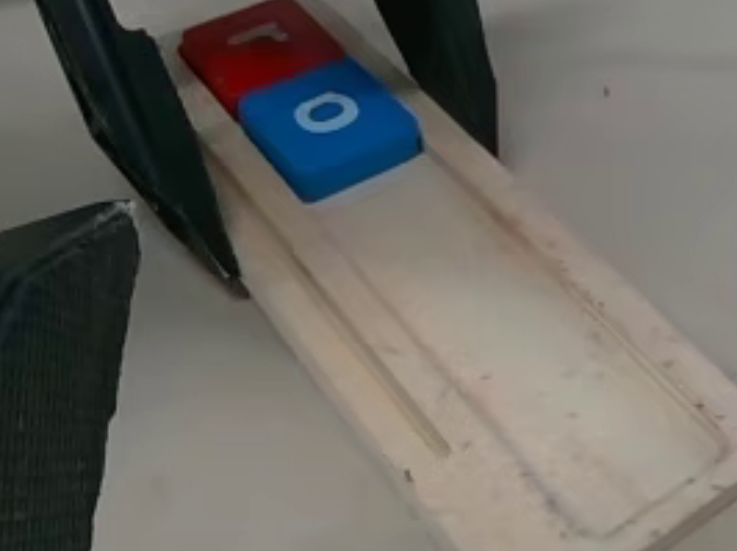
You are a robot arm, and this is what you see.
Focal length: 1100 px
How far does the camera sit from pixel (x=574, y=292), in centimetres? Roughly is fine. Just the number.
22

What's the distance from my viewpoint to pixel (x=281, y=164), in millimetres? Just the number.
245

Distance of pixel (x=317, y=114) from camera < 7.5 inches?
nope

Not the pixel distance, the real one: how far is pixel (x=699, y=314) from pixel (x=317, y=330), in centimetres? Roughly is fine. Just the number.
8

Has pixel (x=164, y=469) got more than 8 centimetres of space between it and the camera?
yep

